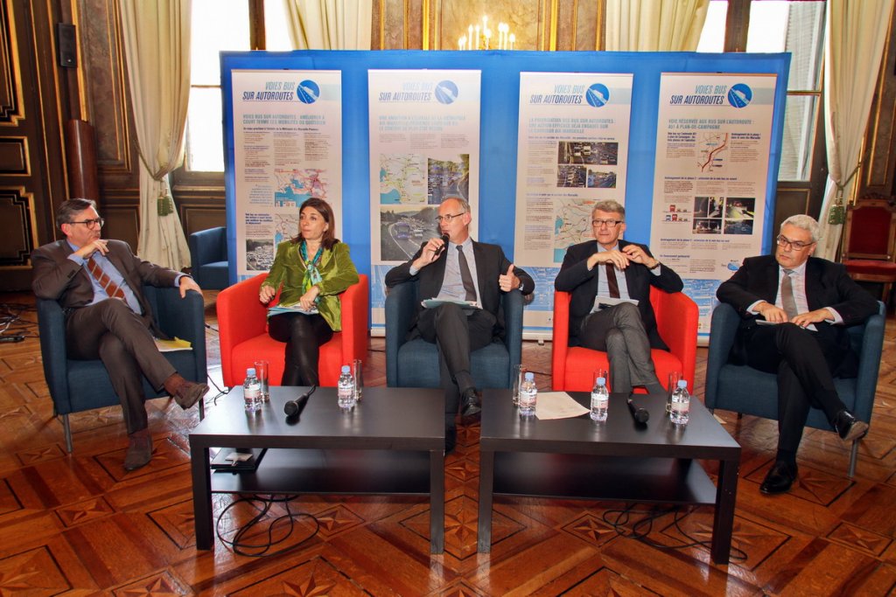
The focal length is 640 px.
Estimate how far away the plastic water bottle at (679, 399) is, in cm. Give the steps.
Edge pixels: (681, 379), (678, 425)
Physical size ≈ 16.6 cm
Size in pixels = √((681 − 678)² + (425 − 379)²) = 46 px
Depth = focal length × physical size / size in pixels = 640 × 16.6 / 46 = 231.0 cm
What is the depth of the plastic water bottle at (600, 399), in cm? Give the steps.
Edge pixels: (601, 375), (598, 422)
Physical size ≈ 16.8 cm
Size in pixels = √((601 − 598)² + (422 − 375)²) = 47 px
Depth = focal length × physical size / size in pixels = 640 × 16.8 / 47 = 228.8 cm
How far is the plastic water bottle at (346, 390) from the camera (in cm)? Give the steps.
Edge pixels: (346, 365), (346, 410)
Physical size ≈ 17.0 cm
Size in pixels = 410 − 365 = 45 px
Depth = focal length × physical size / size in pixels = 640 × 17.0 / 45 = 241.8 cm
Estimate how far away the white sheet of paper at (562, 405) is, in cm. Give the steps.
Edge pixels: (535, 410), (589, 410)
Physical size ≈ 20.4 cm
Size in pixels = 589 − 535 = 54 px
Depth = focal length × physical size / size in pixels = 640 × 20.4 / 54 = 241.8 cm
